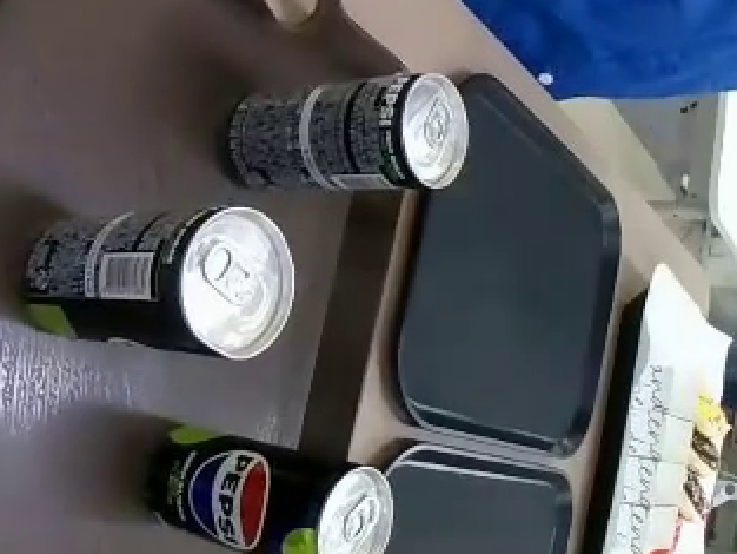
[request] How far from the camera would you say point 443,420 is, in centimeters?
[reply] Point 443,420 sits about 61.2 centimeters away.
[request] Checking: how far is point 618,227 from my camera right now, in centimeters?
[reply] Looks like 82.3 centimeters.
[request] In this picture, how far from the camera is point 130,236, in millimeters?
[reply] Looks like 297 millimeters.
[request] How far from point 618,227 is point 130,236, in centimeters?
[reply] Roughly 62.3 centimeters.
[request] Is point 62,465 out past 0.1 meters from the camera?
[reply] yep
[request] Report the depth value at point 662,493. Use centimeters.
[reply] Roughly 91.2 centimeters from the viewpoint.
